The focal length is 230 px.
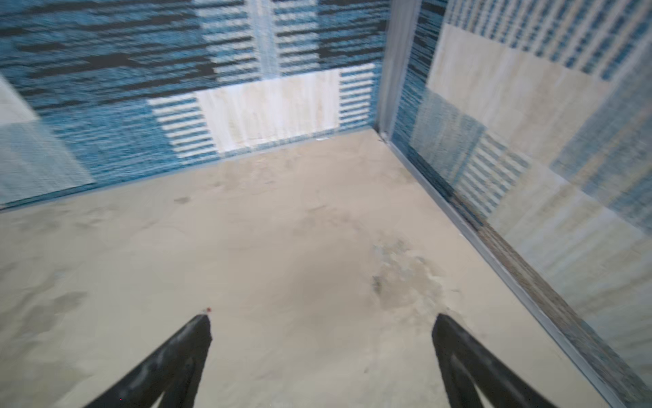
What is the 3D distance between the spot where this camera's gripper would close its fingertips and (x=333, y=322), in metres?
0.170

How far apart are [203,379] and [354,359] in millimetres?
144

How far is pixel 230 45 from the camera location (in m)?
0.350

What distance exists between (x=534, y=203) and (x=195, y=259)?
0.421 metres

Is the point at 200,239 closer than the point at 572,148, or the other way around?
the point at 572,148

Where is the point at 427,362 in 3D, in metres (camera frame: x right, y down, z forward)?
(0.102, 0.147, 0.223)

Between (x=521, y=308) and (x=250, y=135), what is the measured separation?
47.2 cm

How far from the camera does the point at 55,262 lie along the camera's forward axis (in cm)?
29.8

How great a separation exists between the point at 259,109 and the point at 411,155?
0.310 metres

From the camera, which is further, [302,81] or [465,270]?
[302,81]

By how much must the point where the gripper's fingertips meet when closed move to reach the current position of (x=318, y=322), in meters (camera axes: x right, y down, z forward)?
(-0.003, 0.073, 0.153)

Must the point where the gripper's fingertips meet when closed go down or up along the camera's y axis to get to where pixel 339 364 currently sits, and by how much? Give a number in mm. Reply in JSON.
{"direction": "down", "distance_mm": 99}

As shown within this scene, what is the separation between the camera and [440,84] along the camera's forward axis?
1.181 ft

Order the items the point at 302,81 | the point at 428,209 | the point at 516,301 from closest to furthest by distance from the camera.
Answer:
the point at 516,301 → the point at 428,209 → the point at 302,81

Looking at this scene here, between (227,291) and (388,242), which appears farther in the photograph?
(388,242)

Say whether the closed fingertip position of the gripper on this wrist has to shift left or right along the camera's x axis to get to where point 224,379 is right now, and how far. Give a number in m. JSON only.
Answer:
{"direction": "left", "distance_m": 0.091}

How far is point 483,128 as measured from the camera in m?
0.310

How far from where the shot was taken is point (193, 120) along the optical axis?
402 millimetres

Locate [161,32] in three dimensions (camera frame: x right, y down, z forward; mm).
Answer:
(-221, -216, 316)

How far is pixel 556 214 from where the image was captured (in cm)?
25.2

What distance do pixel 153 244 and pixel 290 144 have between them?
0.893 feet

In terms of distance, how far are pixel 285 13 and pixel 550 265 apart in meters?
0.470

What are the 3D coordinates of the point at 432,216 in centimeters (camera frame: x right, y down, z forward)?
(15.9, 2.2, 33.4)

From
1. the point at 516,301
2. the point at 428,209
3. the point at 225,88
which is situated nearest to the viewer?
the point at 516,301

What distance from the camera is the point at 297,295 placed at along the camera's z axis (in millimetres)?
266

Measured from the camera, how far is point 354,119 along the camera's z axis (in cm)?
50.4

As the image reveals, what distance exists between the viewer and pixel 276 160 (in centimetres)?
42.1
